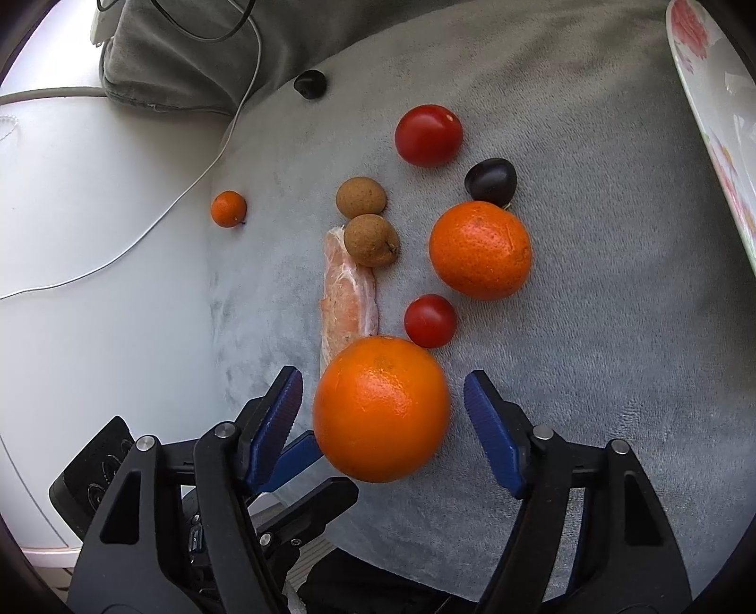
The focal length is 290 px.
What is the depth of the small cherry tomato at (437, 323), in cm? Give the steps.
Physical size ≈ 2.5 cm
Edge pixels: (405, 312), (456, 330)
Size in the image = √((456 - 405)² + (330 - 312)²) = 54 px
Distance from the camera = focal length × physical size / size in the image = 290 × 2.5 / 54 = 13.4 cm
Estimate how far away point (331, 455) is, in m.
0.110
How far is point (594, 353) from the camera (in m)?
0.096
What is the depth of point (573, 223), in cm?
9.8
